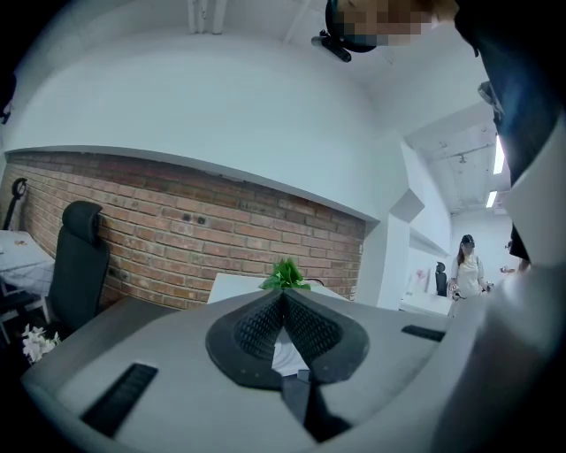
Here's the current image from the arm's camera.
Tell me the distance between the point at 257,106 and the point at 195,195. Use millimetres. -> roughly 543 mm
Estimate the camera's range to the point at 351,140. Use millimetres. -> roughly 778 mm
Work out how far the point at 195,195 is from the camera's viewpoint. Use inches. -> roughly 21.3 in
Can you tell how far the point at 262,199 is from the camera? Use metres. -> roughly 0.656 m
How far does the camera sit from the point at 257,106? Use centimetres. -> roughly 54.4 cm
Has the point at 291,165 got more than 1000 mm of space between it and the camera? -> no
